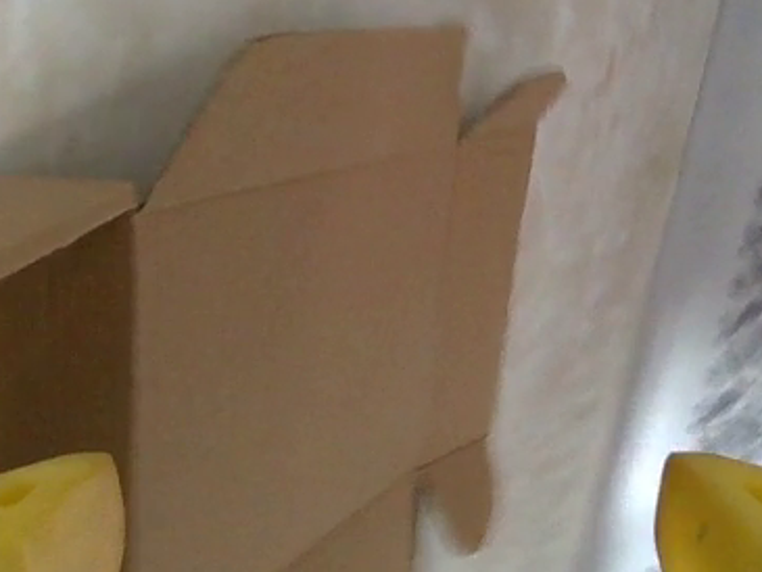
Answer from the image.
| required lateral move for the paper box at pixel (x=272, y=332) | left |
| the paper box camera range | 0.242 m |
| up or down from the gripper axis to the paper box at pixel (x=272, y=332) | down |
